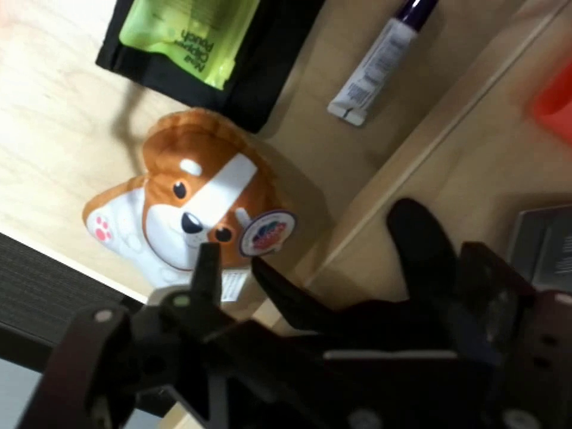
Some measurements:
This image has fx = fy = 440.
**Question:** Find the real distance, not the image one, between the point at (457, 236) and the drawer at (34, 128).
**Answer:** Around 26.4cm

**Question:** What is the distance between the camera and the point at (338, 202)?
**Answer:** Around 31.5cm

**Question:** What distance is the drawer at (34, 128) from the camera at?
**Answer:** Around 26.8cm

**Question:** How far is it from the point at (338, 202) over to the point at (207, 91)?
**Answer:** Around 12.1cm

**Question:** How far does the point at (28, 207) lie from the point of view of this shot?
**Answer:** Around 29.1cm

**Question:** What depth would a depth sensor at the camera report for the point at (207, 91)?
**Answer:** Around 25.2cm

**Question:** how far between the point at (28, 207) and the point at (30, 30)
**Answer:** Around 11.6cm

